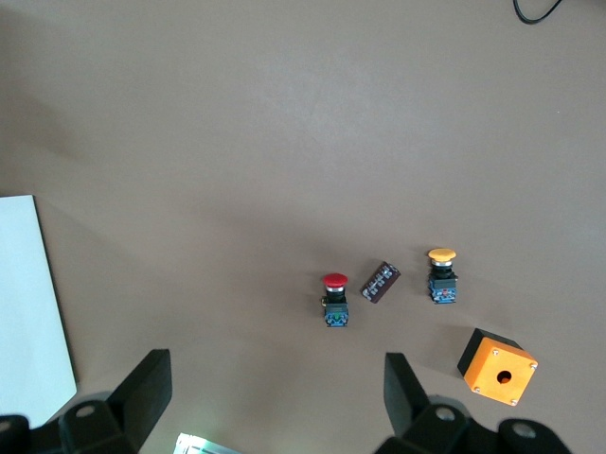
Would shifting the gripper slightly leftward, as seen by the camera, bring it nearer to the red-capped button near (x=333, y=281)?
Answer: No.
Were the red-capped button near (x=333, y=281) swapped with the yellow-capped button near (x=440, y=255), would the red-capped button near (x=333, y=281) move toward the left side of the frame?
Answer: No.
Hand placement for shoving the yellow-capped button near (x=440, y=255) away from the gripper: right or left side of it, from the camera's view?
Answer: Left.
